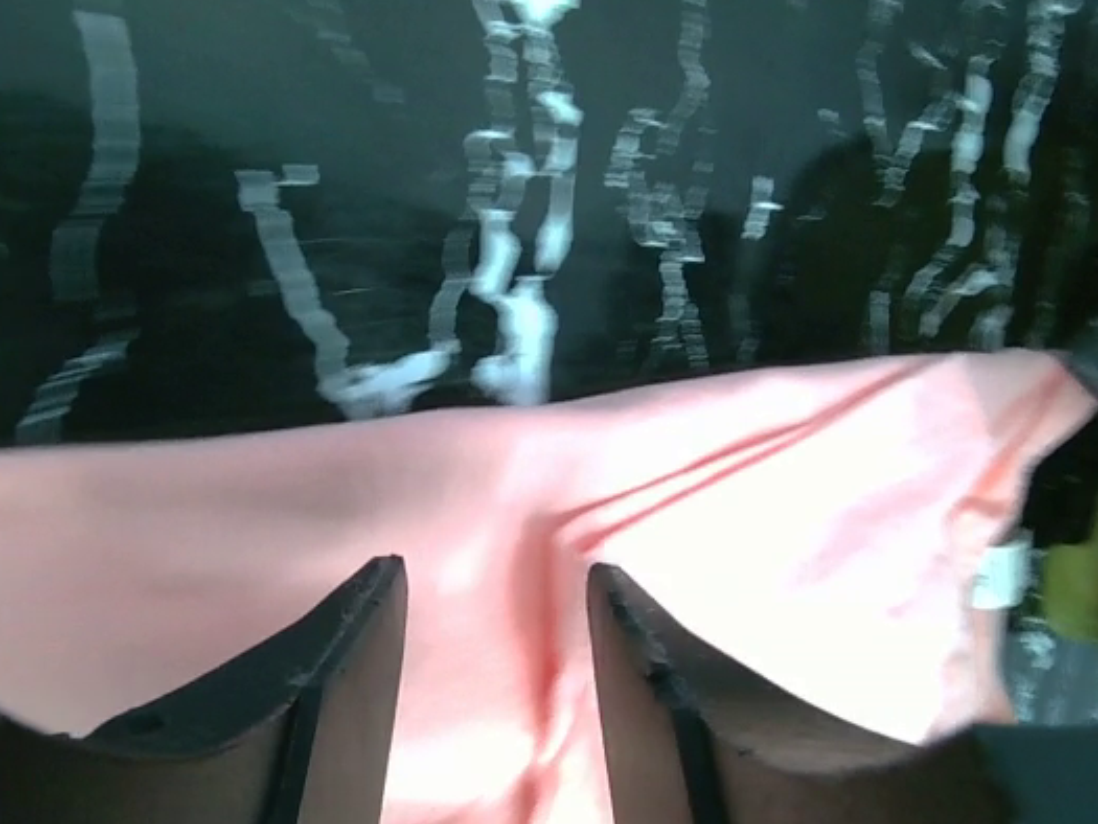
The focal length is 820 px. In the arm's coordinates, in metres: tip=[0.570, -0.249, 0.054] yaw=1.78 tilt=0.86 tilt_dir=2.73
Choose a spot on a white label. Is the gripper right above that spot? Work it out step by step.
White label: at (1002, 571)
Going straight down, the gripper lands at: (428, 551)
Gap right in the image ≈ 0.252 m
Gap up in the image ≈ -0.047 m
Image right, in the arm's axes = (cos(yaw), sin(yaw)) = (cos(1.78), sin(1.78)) = (-0.208, 0.978)
Image up, in the arm's axes = (-sin(yaw), cos(yaw)) = (-0.978, -0.208)
Move = gap right × image right + gap up × image up = 0.252 × (-0.208, 0.978) + (-0.047) × (-0.978, -0.208) = (-0.006, 0.256) m
Target = tip + move = (0.570, -0.249) + (-0.006, 0.256) = (0.564, 0.007) m
Distance to move = √((-0.006)² + 0.256²) = 0.256 m
Lined up (within 0.02 m)? 0.256 ≥ 0.02, so no
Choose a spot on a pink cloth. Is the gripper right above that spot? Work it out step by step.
Pink cloth: at (808, 513)
Going straight down, the gripper lands at: (428, 551)
Gap right in the image ≈ 0.123 m
Gap up in the image ≈ -0.007 m, ignoring height (the point only appears above the landing spot because of the viewpoint)
Image right, in the arm's axes = (cos(yaw), sin(yaw)) = (cos(1.78), sin(1.78)) = (-0.208, 0.978)
Image up, in the arm's axes = (-sin(yaw), cos(yaw)) = (-0.978, -0.208)
Move = gap right × image right + gap up × image up = 0.123 × (-0.208, 0.978) + (-0.007) × (-0.978, -0.208) = (-0.019, 0.122) m
Target = tip + move = (0.570, -0.249) + (-0.019, 0.122) = (0.551, -0.127) m
Distance to move = √((-0.019)² + 0.122²) = 0.123 m
Lined up (within 0.02 m)? 0.123 ≥ 0.02, so no
